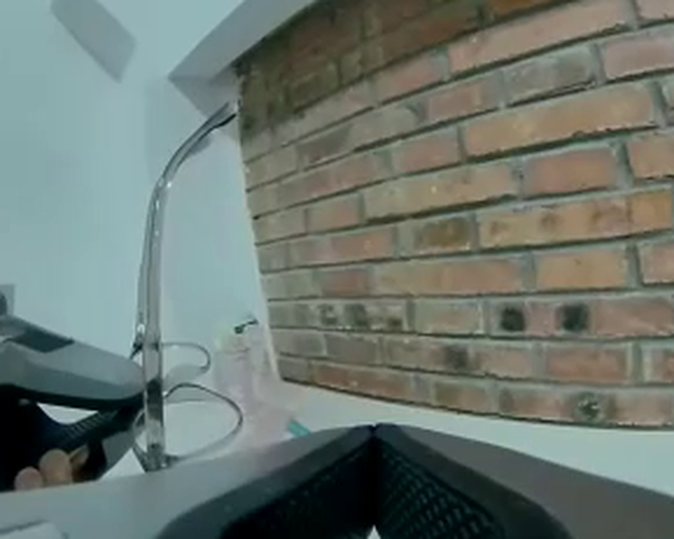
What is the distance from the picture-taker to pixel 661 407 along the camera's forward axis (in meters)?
0.308

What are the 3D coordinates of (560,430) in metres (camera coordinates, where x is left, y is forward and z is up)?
(-0.282, 0.376, -0.211)

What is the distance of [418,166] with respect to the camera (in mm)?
478

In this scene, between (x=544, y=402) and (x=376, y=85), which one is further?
(x=376, y=85)

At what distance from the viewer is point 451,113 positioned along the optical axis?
43.4cm

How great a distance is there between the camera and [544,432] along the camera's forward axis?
0.384 meters

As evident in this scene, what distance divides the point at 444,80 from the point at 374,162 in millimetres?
161

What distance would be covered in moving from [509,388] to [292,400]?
1.296 ft

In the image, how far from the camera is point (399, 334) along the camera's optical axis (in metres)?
0.541

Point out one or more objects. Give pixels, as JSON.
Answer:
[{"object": "glasses", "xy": [155, 330]}]

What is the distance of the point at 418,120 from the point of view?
0.467 meters

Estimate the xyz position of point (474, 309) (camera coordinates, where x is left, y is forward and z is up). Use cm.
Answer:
(-18.6, 45.4, -5.5)

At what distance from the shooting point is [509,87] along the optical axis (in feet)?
1.235

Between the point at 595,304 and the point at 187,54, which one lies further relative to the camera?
the point at 187,54

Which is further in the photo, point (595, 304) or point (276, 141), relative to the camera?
point (276, 141)

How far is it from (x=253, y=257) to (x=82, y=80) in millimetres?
500

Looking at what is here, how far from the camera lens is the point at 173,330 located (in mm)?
662

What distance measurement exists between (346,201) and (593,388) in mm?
456
